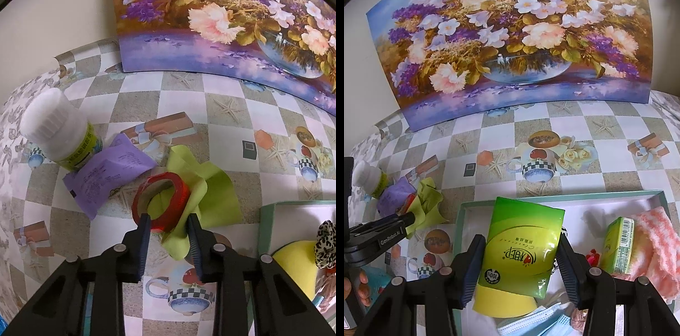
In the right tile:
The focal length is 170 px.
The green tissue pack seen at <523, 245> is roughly 1.8 inches across.
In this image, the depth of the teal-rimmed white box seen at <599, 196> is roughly 8.0 inches.
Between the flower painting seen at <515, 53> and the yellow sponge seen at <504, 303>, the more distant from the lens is the flower painting.
